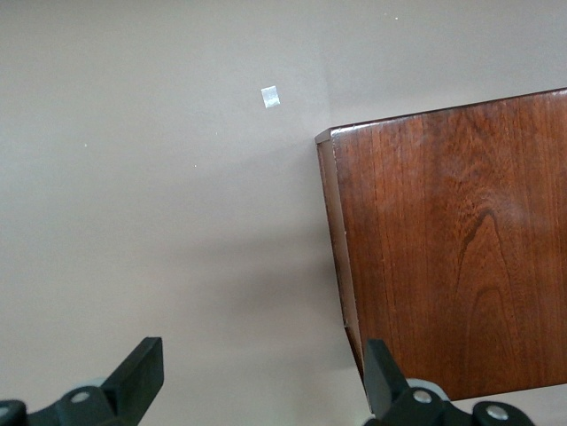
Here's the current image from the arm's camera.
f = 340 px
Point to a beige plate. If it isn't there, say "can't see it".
can't see it

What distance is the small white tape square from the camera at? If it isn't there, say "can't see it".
54.6 centimetres

